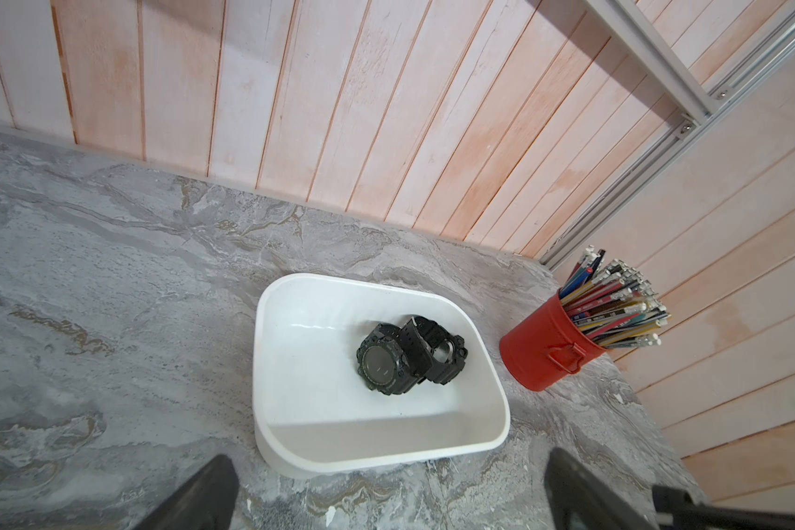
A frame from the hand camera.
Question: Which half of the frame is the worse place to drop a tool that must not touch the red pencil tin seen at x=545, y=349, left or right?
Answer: right

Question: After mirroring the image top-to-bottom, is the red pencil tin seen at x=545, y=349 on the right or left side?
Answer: right

